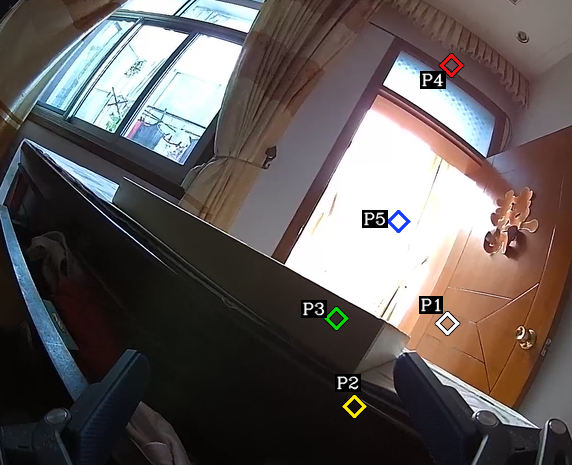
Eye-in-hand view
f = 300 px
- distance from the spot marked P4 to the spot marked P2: 208.5 cm
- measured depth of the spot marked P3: 13.2 cm
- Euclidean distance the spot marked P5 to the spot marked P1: 198.2 cm
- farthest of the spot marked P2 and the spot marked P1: The spot marked P1
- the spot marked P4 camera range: 147.3 cm
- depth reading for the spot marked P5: 293.7 cm
